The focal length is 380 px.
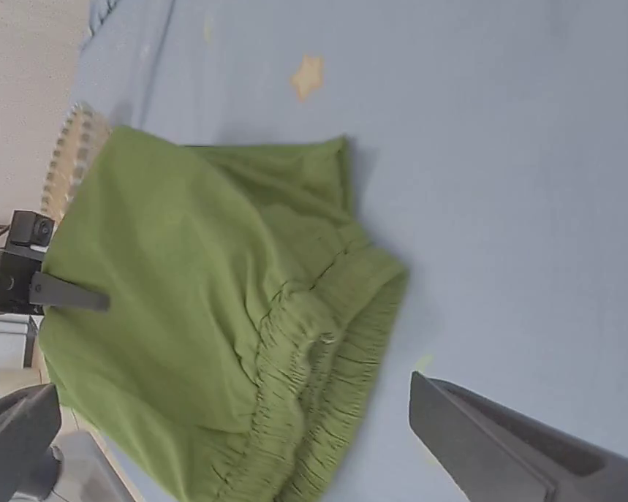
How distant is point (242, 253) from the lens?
218 millimetres

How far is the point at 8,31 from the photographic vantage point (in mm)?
1665

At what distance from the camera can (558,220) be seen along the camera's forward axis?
0.519 ft

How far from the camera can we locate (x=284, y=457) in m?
0.211

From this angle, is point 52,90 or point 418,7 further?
point 52,90

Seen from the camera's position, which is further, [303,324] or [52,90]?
[52,90]

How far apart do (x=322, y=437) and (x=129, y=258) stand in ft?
0.584

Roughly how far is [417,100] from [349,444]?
0.199m

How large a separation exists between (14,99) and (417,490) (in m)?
3.074

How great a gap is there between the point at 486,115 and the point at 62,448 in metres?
0.639

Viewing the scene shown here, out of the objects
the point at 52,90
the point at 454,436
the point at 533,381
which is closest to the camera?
the point at 454,436

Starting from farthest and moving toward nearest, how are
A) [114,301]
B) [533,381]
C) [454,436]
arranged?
[114,301] > [533,381] > [454,436]

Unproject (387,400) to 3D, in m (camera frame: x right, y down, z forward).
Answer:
(0.041, 0.080, 0.203)

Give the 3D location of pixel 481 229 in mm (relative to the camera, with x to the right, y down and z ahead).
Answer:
(81, -9, 182)

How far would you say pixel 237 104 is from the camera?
332 millimetres

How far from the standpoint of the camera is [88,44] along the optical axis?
100.8 centimetres

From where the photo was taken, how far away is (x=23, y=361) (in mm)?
2859

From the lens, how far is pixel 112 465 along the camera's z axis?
1.461 ft

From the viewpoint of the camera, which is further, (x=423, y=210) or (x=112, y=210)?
(x=112, y=210)

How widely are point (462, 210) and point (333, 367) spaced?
0.349 feet

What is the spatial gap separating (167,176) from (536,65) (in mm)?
235

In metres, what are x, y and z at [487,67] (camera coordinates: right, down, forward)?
(0.096, -0.092, 0.183)

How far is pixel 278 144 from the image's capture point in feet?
0.940
